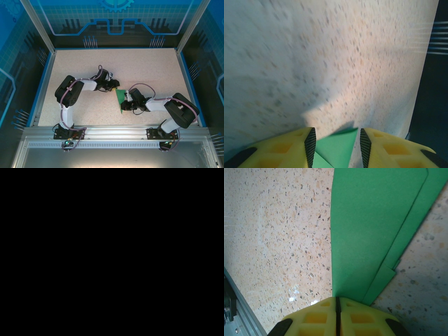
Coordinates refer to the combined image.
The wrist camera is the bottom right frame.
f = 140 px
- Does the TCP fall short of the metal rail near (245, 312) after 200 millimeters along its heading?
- no
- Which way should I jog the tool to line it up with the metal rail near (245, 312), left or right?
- left
